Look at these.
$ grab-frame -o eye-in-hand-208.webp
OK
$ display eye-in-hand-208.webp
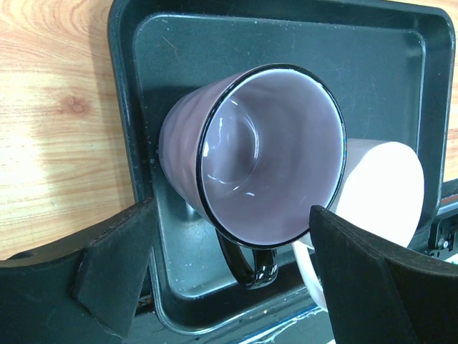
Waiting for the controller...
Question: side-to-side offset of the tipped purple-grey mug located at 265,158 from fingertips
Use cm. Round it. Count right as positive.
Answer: +2

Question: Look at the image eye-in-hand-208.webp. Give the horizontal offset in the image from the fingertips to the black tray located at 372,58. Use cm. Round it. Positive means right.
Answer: +13

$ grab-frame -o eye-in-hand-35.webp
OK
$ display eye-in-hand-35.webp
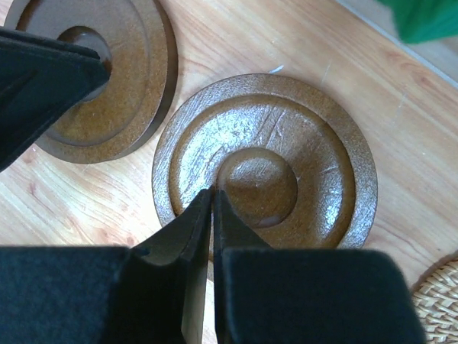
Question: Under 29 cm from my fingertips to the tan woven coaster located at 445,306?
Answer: Yep.

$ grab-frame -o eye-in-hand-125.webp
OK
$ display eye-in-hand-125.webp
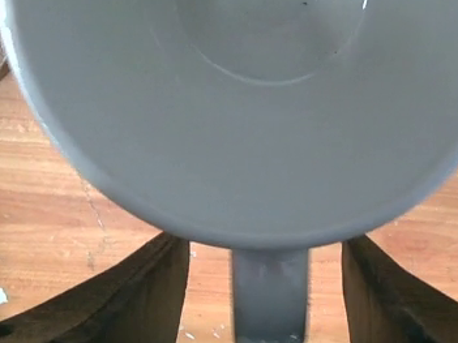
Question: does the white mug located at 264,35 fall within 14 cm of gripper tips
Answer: Yep.

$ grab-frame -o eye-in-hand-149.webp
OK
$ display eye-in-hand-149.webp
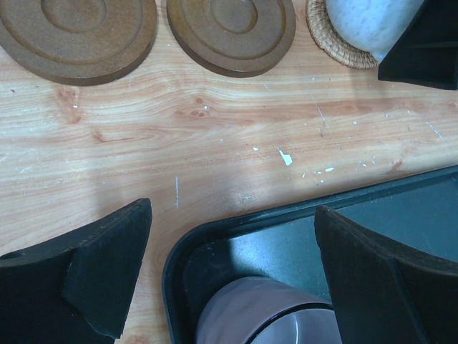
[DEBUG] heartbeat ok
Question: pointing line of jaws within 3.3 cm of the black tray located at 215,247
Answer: Nope.

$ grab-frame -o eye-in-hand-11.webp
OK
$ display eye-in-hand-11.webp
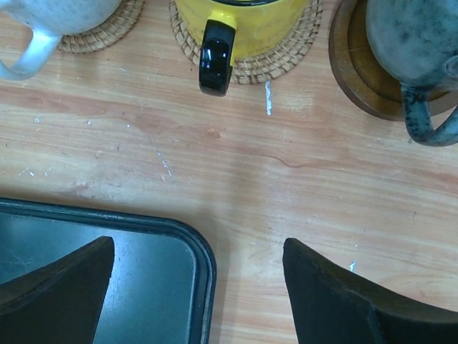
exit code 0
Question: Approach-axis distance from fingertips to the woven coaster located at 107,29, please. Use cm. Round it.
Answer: 16

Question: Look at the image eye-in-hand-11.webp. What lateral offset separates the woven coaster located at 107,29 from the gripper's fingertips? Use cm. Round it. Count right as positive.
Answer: -7

